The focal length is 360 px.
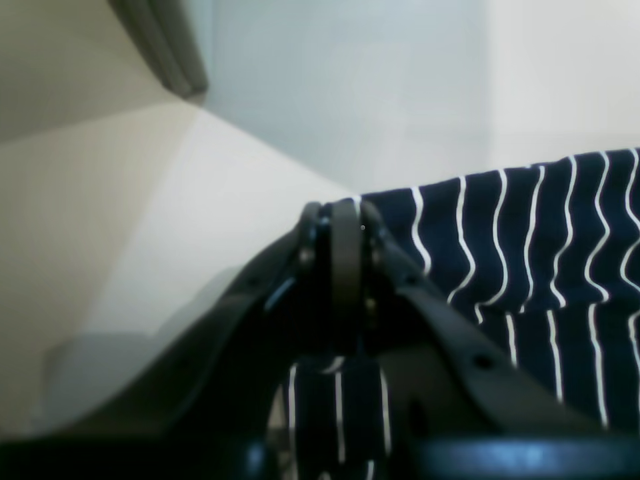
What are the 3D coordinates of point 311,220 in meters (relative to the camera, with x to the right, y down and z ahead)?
(-0.002, -0.006, 0.107)

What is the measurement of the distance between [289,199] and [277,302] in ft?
0.383

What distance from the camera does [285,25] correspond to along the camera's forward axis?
0.660 ft

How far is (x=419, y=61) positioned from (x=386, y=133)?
4.6cm

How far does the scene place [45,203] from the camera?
192 millimetres

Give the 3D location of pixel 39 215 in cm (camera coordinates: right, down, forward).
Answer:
(-14.4, -1.3, 19.1)

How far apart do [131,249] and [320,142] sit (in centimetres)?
11.3

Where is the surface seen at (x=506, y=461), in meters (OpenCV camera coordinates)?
(0.020, 0.024, 0.038)

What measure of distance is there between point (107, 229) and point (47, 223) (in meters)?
0.030

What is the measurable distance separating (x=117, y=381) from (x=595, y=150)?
286 mm

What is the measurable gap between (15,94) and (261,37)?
0.435 feet

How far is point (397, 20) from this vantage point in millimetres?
202

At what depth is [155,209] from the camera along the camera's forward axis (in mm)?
192

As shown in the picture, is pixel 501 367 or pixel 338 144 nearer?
pixel 501 367

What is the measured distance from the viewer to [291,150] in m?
0.195

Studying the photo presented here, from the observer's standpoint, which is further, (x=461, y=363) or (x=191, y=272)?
(x=191, y=272)

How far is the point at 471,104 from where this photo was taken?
0.198 m

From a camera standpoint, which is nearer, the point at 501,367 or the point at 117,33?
the point at 501,367

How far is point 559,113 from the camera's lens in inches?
7.80

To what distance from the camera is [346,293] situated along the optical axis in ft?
0.327

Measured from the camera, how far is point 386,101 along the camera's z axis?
0.648 ft
